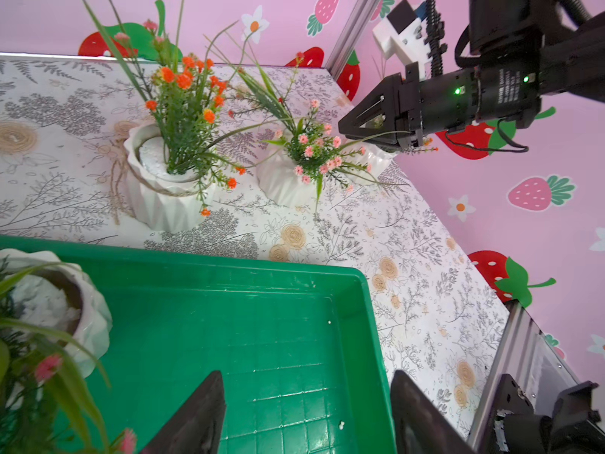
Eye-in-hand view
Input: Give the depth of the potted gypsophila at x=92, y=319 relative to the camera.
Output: 7.0 inches, roughly.
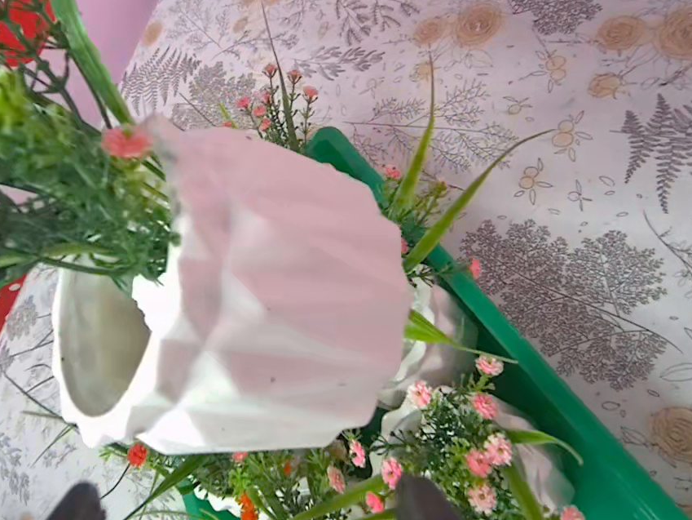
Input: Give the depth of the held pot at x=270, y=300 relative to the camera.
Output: 5.1 inches, roughly.
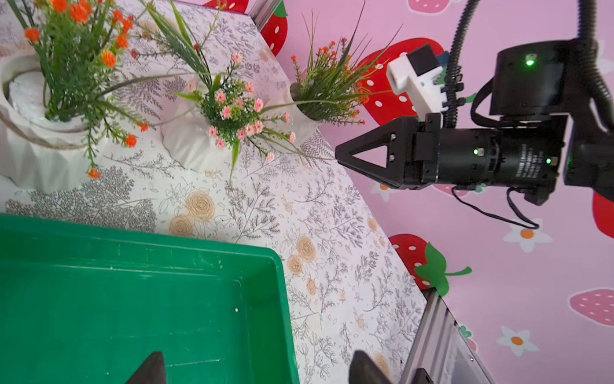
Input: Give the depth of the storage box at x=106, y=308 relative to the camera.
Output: 9.2 inches, roughly.
